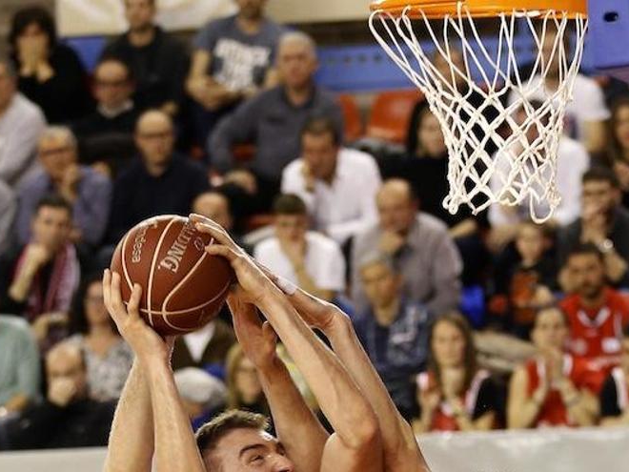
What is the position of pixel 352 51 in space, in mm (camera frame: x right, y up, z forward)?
(263, 1287, 22906)

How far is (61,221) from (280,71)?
6.01 feet

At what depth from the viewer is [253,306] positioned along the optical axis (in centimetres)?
976

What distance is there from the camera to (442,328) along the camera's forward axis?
15945 mm

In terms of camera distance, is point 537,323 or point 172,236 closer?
point 172,236

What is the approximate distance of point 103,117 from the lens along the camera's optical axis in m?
21.3

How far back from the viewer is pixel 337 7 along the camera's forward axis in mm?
23781

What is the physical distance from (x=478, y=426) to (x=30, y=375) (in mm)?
2863

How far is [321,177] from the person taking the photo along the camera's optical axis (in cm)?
1891

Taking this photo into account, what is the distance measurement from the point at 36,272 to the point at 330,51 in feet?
15.4

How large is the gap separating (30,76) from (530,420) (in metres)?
7.30

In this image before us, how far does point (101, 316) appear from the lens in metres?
17.3

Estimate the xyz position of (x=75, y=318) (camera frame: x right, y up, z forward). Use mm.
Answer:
(-1285, -446, 17626)

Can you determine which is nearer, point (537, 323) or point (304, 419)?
point (304, 419)

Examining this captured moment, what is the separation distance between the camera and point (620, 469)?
13.2 metres

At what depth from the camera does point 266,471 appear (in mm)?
9438

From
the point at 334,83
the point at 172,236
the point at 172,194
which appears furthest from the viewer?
the point at 334,83

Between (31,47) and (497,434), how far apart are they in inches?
362

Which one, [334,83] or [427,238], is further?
[334,83]

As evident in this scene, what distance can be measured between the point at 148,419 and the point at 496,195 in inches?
52.8

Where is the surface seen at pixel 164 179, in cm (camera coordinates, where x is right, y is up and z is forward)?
(-90, 34, 1955)

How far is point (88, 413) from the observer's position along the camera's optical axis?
16.1 m

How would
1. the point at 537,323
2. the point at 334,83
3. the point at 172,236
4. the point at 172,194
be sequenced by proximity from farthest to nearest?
1. the point at 334,83
2. the point at 172,194
3. the point at 537,323
4. the point at 172,236
